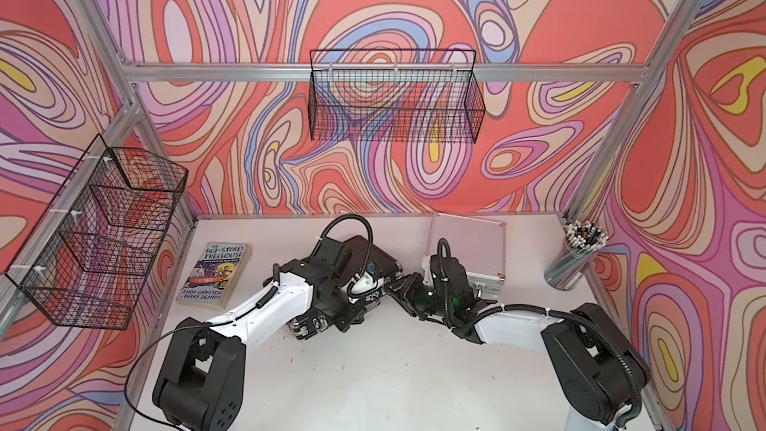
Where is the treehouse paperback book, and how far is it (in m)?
(217, 272), 1.054 m
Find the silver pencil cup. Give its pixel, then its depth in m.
(583, 240), 0.928 m
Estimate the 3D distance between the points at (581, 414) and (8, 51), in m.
1.008
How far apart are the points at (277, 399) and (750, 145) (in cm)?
101.2
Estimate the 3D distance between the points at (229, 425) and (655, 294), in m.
0.937
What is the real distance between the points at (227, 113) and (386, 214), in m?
0.534
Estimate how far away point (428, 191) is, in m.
1.197
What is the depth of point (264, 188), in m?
1.185
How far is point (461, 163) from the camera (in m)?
1.133
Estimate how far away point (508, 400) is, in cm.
87.2
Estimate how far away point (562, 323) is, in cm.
54.7
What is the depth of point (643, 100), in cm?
95.0
